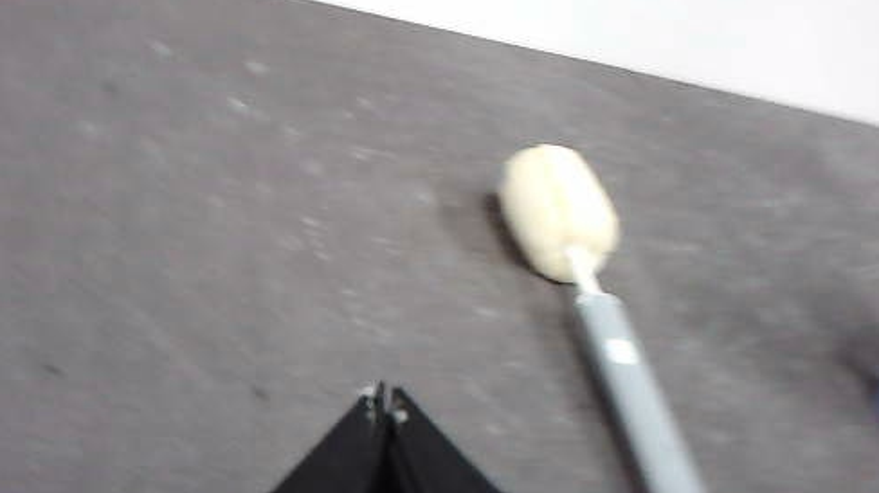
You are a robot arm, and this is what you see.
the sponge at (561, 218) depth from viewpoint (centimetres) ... 42.6
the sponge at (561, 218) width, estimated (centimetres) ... 5.5
